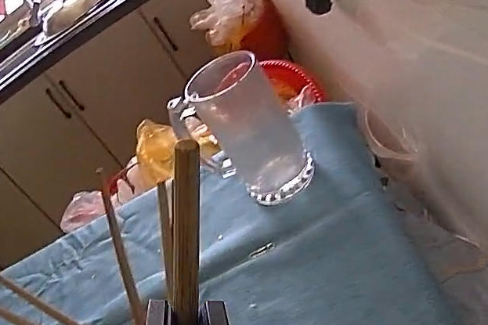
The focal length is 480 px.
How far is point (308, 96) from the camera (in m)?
0.846
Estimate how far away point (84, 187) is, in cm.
173.6
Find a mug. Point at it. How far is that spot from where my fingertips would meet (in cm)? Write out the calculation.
Where the fingertips would meet: pixel (180, 322), depth ≈ 12.9 cm
Mug: pixel (256, 142), depth ≈ 47.5 cm
Forward = object depth - fingertip depth = 47.5 - 12.9 = 34.6 cm
Right of the fingertips ≈ 7.9 cm
Down from the fingertips ≈ -8.5 cm
Straight-line distance = sqrt(forward^2 + right^2 + down^2) = sqrt(34.6^2 + 7.9^2 + (-8.5)^2) = 36.5 cm
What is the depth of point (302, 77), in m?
0.859
